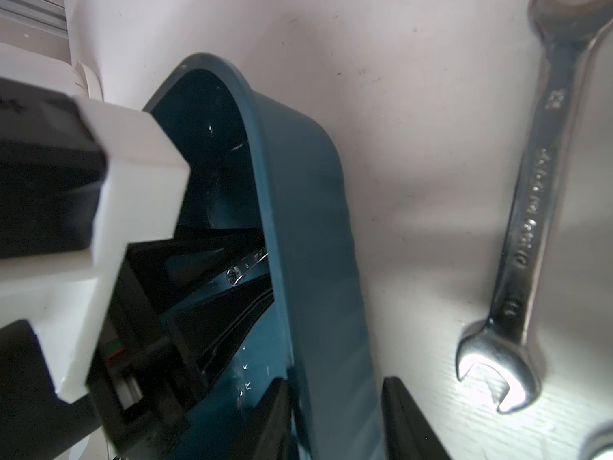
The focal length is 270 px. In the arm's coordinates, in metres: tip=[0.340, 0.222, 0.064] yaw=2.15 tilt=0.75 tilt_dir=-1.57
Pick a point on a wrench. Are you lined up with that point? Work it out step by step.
Wrench: at (572, 28)
Where the gripper would land if lowered straight down: (333, 391)
Error right in the picture ≈ 0.059 m
Error up in the picture ≈ 0.113 m
Picture right, in the arm's axes = (cos(yaw), sin(yaw)) = (cos(2.15), sin(2.15)) = (-0.547, 0.837)
Picture up, in the arm's axes = (-sin(yaw), cos(yaw)) = (-0.837, -0.547)
Move = error right · picture right + error up · picture up = 0.059 · (-0.547, 0.837) + 0.113 · (-0.837, -0.547) = (-0.127, -0.012) m
Target = tip + move = (0.340, 0.222) + (-0.127, -0.012) = (0.213, 0.210) m
Length of the move = √((-0.127)² + (-0.012)²) = 0.128 m
Lined up (within 0.02 m)? 0.128 ≥ 0.02, so no
